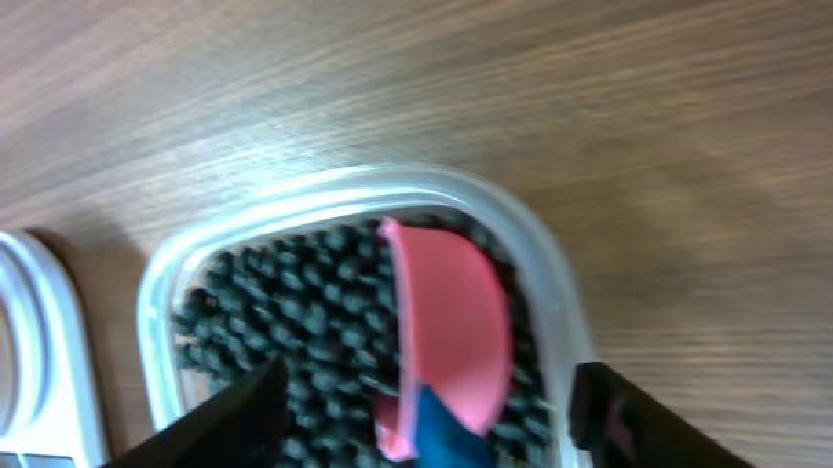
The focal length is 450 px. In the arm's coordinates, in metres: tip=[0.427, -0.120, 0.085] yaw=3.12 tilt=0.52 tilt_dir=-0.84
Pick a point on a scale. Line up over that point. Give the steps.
Scale: at (50, 415)
Going straight down, the gripper lands at: (522, 292)
Error right in the image ≈ -0.310 m
Error up in the image ≈ -0.106 m
Image right, in the arm's axes = (cos(yaw), sin(yaw)) = (cos(3.12), sin(3.12)) = (-1.000, 0.022)
Image up, in the arm's axes = (-sin(yaw), cos(yaw)) = (-0.022, -1.000)
Move = error right × image right + error up × image up = -0.310 × (-1.000, 0.022) + (-0.106) × (-0.022, -1.000) = (0.312, 0.099) m
New position = tip + move = (0.427, -0.120) + (0.312, 0.099) = (0.739, -0.021) m
Length of the move = √(0.312² + 0.099²) = 0.327 m
Lined up already (within 0.02 m)? 0.327 ≥ 0.02, so no
